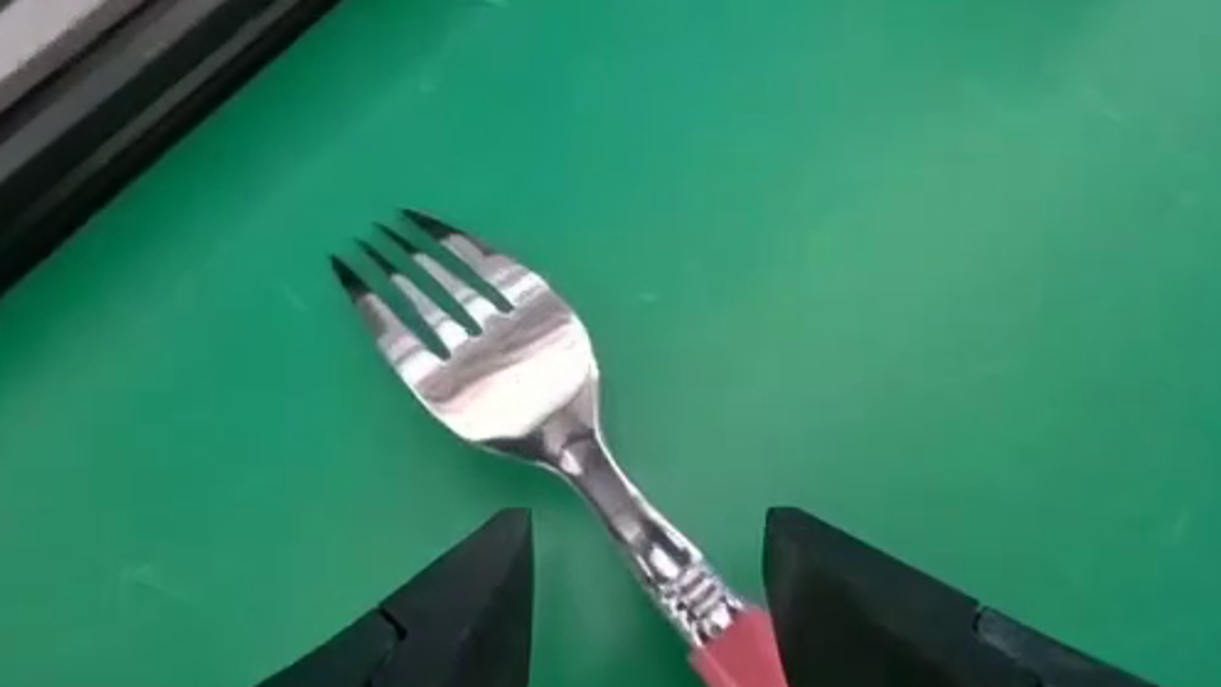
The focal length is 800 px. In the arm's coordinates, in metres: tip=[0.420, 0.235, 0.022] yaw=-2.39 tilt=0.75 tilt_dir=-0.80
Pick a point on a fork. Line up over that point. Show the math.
Fork: pixel (488, 353)
Going straight down, the gripper lands at: (650, 546)
Gap right in the image ≈ -0.021 m
Gap up in the image ≈ 0.023 m
Image right, in the arm's axes = (cos(yaw), sin(yaw)) = (cos(-2.39), sin(-2.39)) = (-0.731, -0.683)
Image up, in the arm's axes = (-sin(yaw), cos(yaw)) = (0.683, -0.731)
Move = gap right · image right + gap up · image up = -0.021 · (-0.731, -0.683) + 0.023 · (0.683, -0.731) = (0.031, -0.002) m
New position = tip + move = (0.420, 0.235) + (0.031, -0.002) = (0.451, 0.233) m
Length of the move = √(0.031² + (-0.002)²) = 0.031 m
Lined up already (within 0.02 m)? 0.031 ≥ 0.02, so no
